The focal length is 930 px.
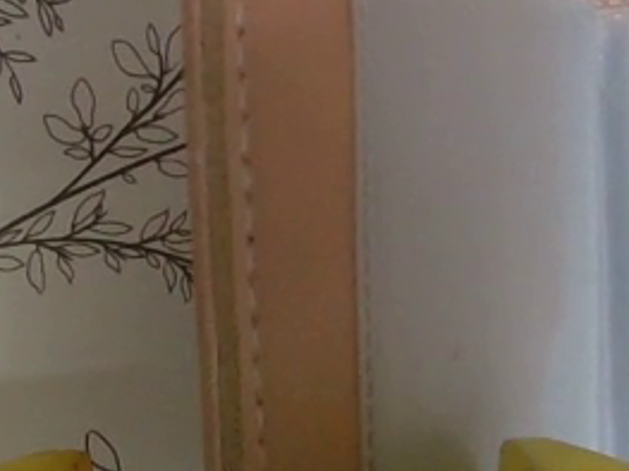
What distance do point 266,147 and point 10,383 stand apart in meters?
0.047

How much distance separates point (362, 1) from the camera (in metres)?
0.094

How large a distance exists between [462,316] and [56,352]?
0.049 meters

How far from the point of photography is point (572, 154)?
127 mm

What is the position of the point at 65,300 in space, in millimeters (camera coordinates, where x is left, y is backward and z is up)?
(30, -113, -8)

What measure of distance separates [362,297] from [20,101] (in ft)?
0.153

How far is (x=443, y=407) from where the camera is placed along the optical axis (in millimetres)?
107

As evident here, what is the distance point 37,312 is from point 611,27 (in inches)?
3.41

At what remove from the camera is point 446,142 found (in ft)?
0.349

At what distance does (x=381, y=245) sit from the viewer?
9.9 centimetres

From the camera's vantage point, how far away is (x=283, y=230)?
3.61 inches

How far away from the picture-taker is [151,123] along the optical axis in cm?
11.4

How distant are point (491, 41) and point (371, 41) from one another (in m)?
0.024

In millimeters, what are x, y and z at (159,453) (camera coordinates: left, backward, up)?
(20, -120, -27)

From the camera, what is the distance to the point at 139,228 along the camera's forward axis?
0.115 m

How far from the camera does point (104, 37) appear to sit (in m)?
0.110

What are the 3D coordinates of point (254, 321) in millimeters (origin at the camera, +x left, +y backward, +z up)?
(6, -91, -8)
